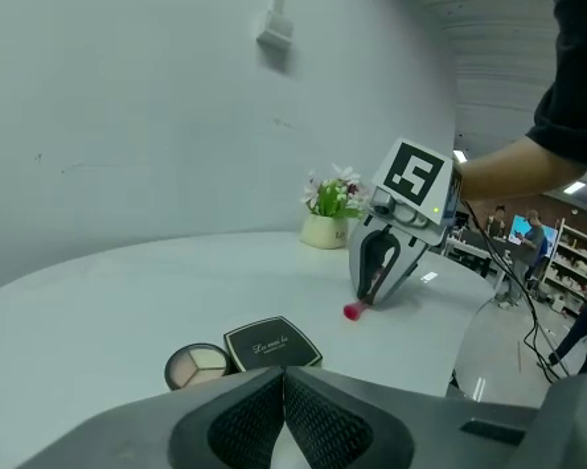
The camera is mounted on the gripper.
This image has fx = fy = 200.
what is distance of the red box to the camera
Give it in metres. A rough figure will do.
Red box not found
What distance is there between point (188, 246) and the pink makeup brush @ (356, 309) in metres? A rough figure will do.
0.35 meters
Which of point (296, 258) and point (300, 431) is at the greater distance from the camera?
Point (296, 258)
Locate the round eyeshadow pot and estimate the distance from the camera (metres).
(196, 366), 0.12 meters
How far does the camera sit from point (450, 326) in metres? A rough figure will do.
0.23 meters
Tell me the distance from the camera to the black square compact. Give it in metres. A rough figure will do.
0.15 meters
